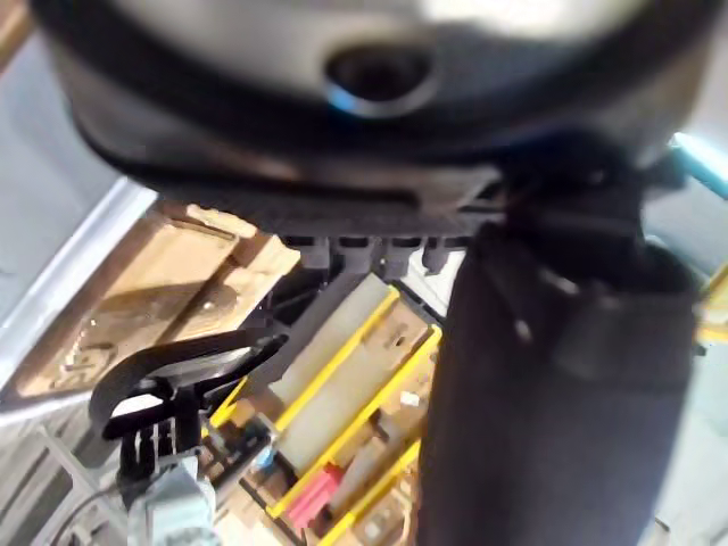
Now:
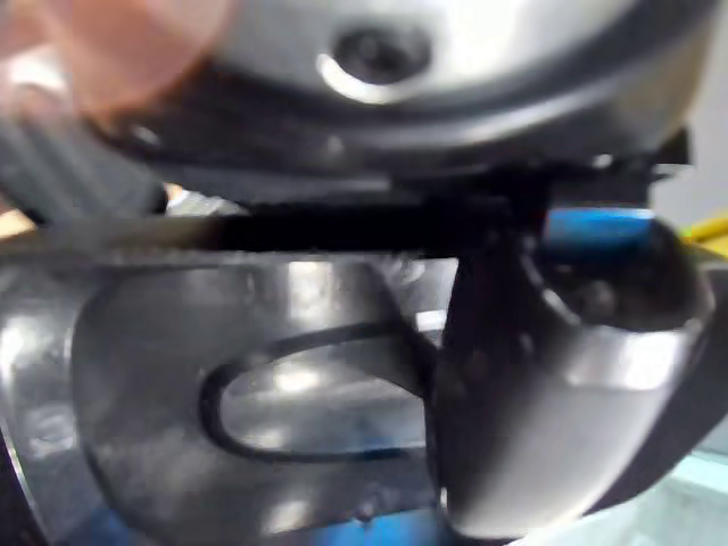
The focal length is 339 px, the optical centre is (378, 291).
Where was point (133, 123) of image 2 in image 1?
moved
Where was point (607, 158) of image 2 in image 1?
moved
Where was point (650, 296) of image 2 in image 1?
on the gripper
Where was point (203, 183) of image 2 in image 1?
on the gripper
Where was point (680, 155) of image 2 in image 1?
on the gripper
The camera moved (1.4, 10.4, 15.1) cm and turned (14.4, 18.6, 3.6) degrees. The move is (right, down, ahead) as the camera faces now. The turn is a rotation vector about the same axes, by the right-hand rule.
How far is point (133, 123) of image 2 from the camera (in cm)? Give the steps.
In image 1: it moved, so can't triangulate
Depth ≈ 6.6 cm
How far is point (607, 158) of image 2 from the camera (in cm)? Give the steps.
In image 1: it moved, so can't triangulate
Depth ≈ 5.4 cm
